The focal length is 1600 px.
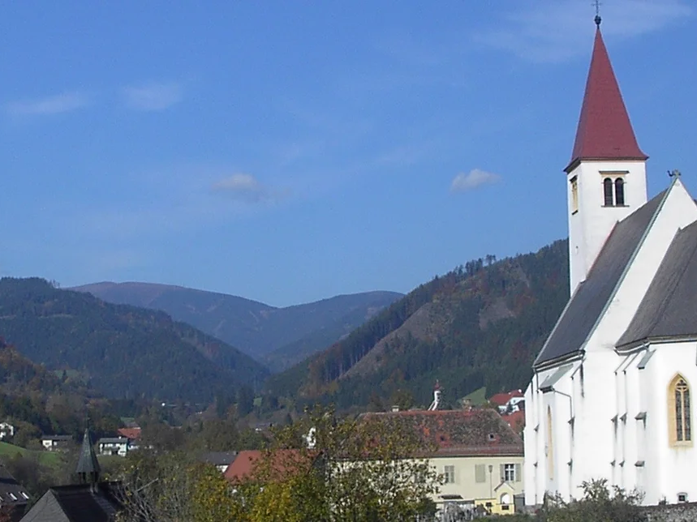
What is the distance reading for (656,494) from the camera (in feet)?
143

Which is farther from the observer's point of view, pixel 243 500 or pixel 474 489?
pixel 474 489

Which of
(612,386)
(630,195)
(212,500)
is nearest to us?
(212,500)

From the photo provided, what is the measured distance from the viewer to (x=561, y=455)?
5224 centimetres

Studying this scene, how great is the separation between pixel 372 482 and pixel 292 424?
2118 millimetres

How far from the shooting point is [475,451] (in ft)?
223

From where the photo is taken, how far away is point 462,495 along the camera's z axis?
222ft

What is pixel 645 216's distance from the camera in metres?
51.8

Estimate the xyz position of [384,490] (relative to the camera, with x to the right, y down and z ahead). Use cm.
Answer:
(63, 407, 2833)

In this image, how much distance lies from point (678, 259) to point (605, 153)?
12.0 m

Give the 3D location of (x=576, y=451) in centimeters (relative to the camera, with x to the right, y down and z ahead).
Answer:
(706, 592, 4958)

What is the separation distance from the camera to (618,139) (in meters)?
58.4

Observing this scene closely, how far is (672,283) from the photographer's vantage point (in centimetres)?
4583

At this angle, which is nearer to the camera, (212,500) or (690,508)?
(212,500)

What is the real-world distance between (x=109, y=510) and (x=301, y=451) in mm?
19922

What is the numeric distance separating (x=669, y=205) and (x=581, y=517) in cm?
1722

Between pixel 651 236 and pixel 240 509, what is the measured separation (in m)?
24.5

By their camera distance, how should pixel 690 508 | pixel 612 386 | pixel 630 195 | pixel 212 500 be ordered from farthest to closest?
pixel 630 195 > pixel 612 386 > pixel 690 508 > pixel 212 500

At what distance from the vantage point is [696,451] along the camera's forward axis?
43017mm

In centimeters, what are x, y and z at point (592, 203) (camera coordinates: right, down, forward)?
(889, -208, 5827)

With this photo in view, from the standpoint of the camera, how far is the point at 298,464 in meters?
28.3

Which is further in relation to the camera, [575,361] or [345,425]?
[575,361]

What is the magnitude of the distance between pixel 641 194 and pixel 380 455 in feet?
104
